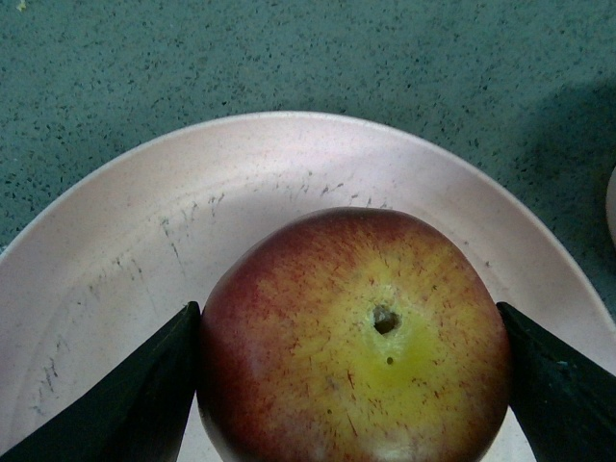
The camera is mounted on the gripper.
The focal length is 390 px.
For the fingers to line up with the plate located at column 138, row 241, the hand should shift 2.9 in left.
The gripper's remaining advance to be level with the plate located at column 138, row 241 is 2.0 in.
The apple sits 1.1 in from the gripper's fingertips.
